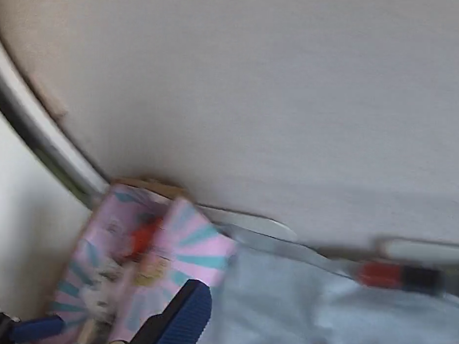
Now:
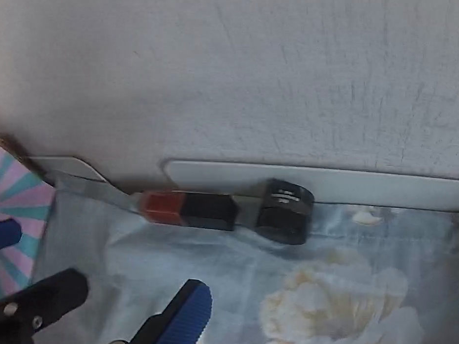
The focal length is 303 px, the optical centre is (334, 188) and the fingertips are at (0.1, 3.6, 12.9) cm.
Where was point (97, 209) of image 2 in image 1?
[297, 268]
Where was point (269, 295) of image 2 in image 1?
out of view
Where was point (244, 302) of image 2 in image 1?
out of view
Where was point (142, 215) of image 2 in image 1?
[353, 279]
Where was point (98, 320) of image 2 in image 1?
out of view
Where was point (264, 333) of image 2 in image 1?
out of view
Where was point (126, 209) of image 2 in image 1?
[333, 272]
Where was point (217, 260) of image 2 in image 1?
[428, 318]
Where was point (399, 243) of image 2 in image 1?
out of view
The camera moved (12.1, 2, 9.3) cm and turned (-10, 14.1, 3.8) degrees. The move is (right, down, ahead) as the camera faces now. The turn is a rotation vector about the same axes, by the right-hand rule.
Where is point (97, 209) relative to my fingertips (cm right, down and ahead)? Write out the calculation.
In image 1: (297, 268)
Lens distortion: too large to triangulate
Depth ≈ 21.9 cm
Right of the camera ≈ -22.3 cm
Down from the camera ≈ 1.9 cm
From the fingertips = (right, down, depth) − fingertips = (-22.3, 1.9, 21.9) − (0.1, 3.6, 12.9) = (-22.4, -1.7, 9.0) cm
Between the fingers? no
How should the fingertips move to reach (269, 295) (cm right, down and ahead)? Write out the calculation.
In image 1: out of view, so can't triangulate
Depth ≈ 20.9 cm
Right of the camera ≈ -4.8 cm
Down from the camera ≈ 7.8 cm
From the fingertips = (right, down, depth) − fingertips = (-4.8, 7.8, 20.9) − (0.1, 3.6, 12.9) = (-4.9, 4.2, 8.0) cm
Between the fingers? no
